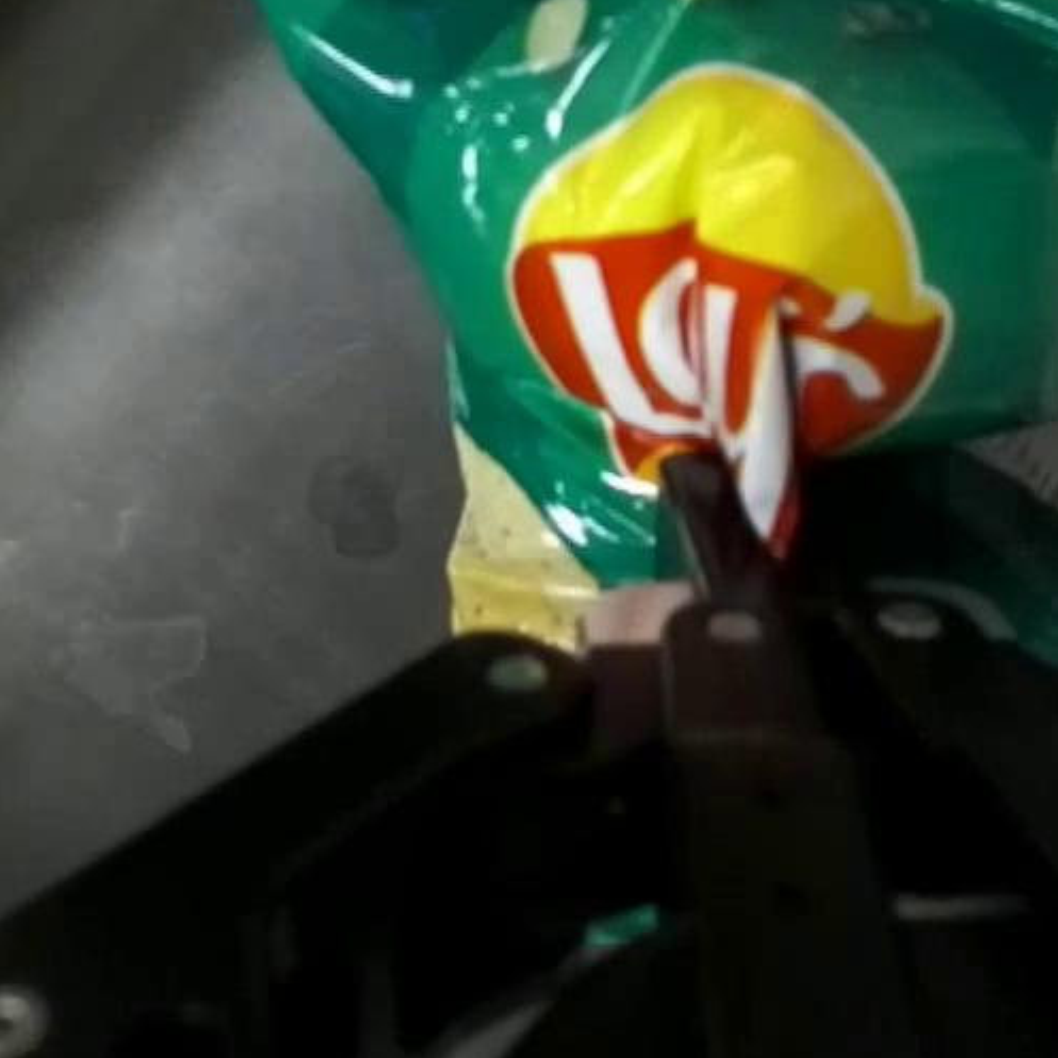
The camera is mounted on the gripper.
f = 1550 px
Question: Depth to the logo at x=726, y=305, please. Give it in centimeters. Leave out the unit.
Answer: 14.3

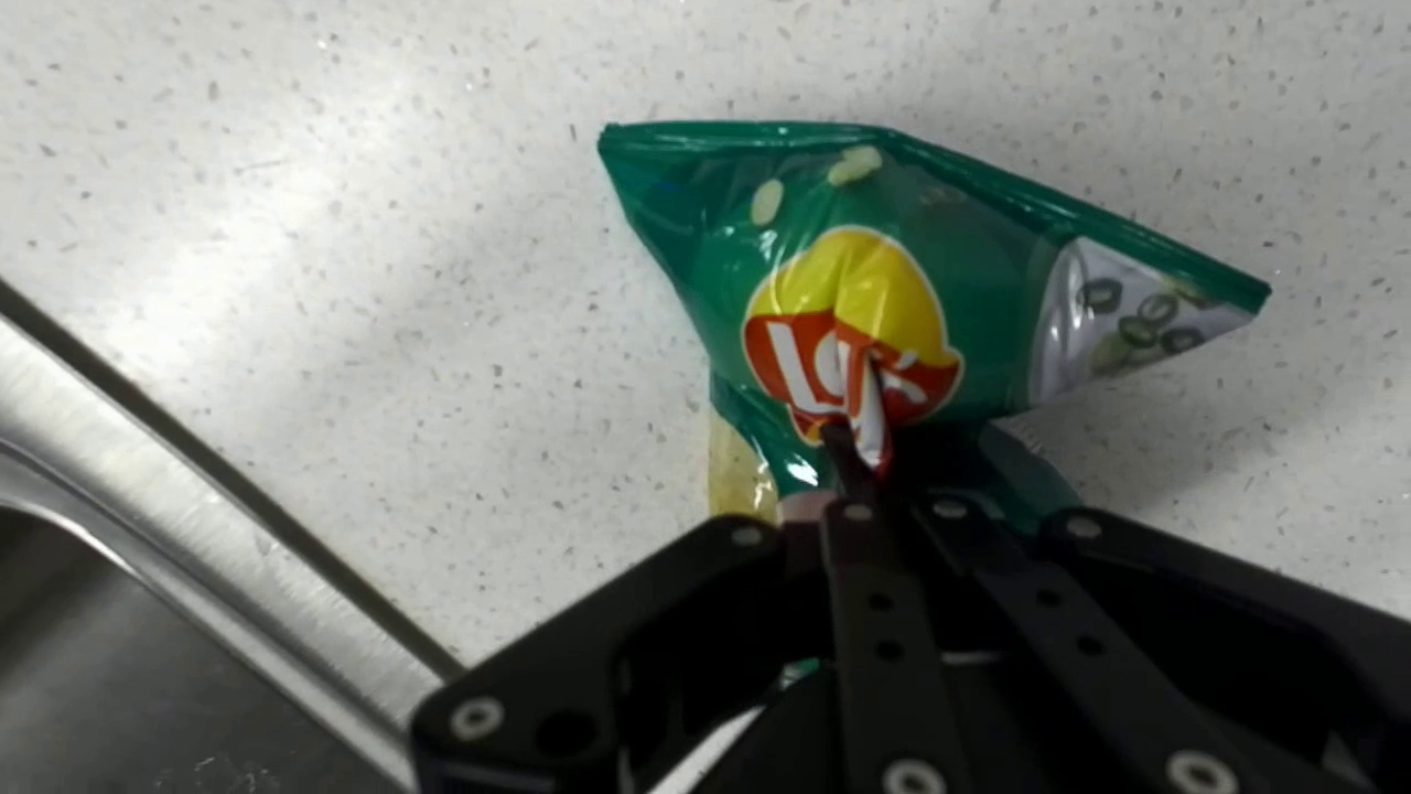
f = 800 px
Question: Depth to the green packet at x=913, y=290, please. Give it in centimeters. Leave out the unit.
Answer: 13.8

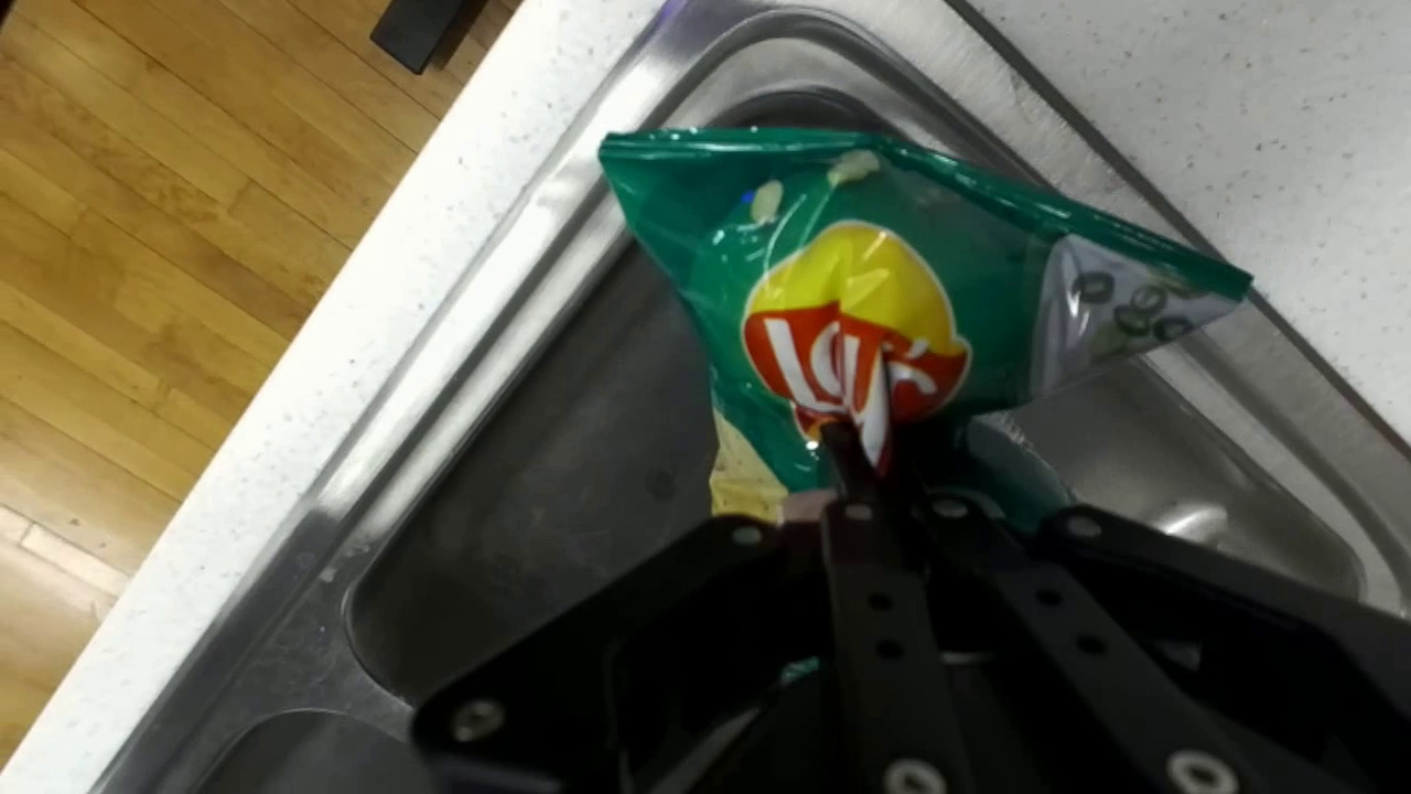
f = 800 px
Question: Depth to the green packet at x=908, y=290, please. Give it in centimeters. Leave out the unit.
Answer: 13.9

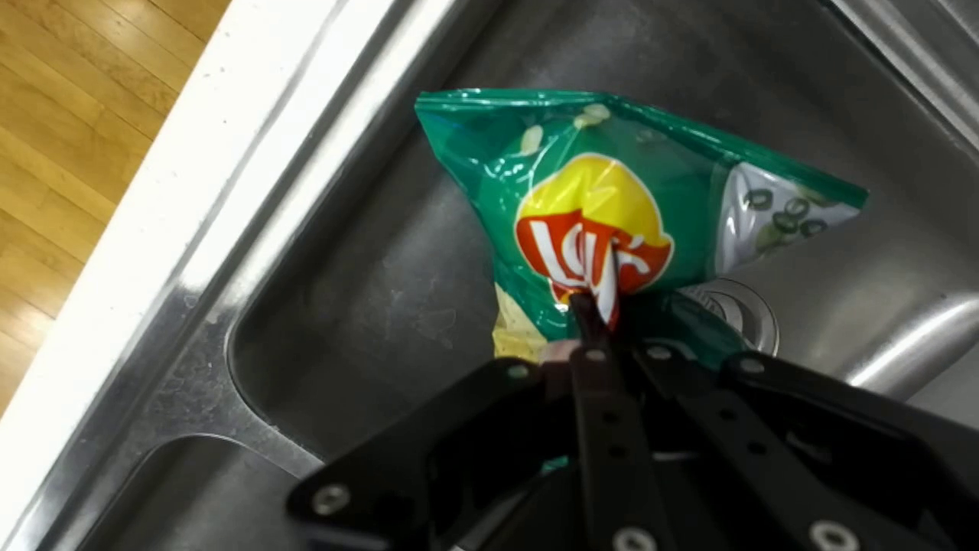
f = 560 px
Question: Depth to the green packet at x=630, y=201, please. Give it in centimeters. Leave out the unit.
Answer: 13.9

